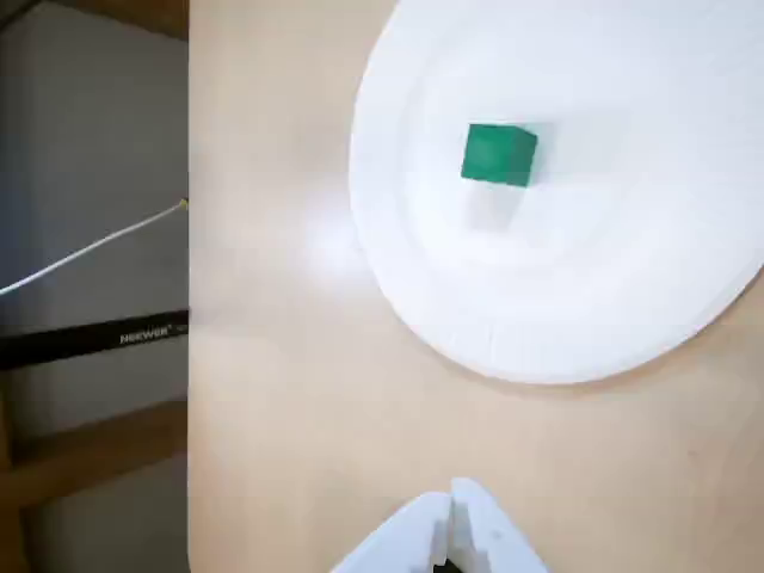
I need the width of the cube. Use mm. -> 29
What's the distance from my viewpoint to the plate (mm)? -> 165
